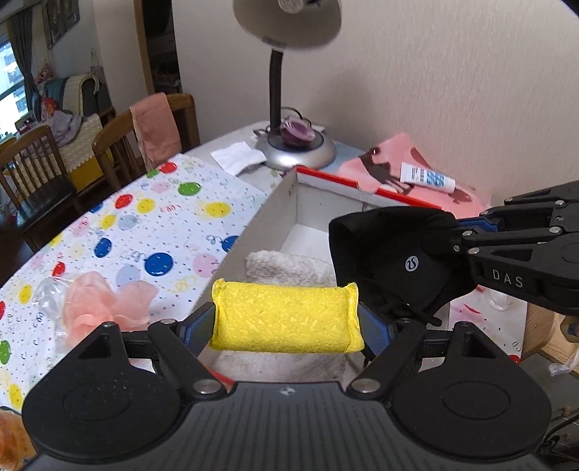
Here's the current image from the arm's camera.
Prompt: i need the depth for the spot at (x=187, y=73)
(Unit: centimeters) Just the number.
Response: 83.4

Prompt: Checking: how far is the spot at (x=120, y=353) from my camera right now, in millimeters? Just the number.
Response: 65

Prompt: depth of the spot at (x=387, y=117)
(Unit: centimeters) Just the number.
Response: 54.4

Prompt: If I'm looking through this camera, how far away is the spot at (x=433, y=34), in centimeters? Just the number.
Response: 35.4

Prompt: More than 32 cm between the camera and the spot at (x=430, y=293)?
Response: no

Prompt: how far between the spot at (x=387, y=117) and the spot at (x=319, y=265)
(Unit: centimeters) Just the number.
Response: 42.9

